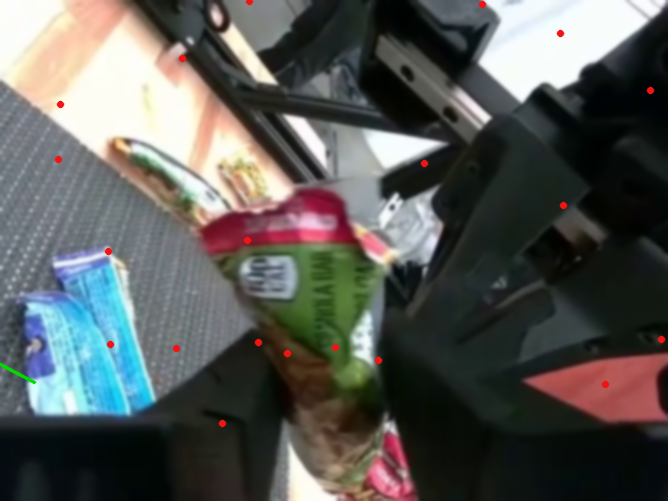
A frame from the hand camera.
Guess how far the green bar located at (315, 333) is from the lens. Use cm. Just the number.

7.3

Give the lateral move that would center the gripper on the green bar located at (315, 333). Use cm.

left 0.7

